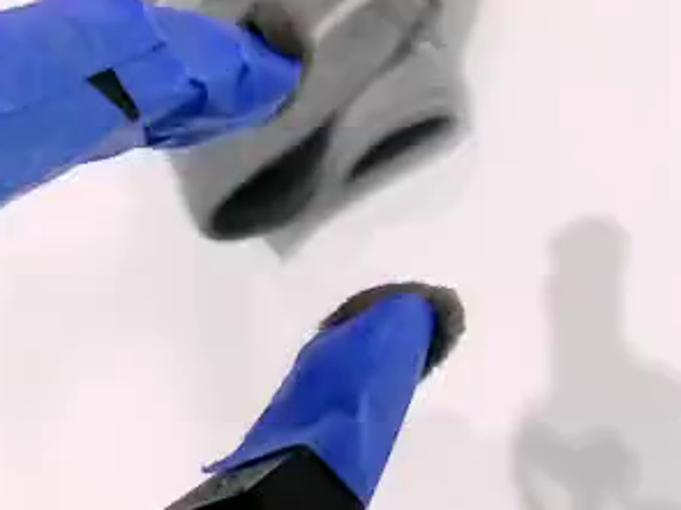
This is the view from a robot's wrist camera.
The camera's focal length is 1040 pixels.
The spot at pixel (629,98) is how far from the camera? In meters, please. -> about 0.219 meters
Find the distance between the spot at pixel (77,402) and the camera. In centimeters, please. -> about 30.0 centimeters
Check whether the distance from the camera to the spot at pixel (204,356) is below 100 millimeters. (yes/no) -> no
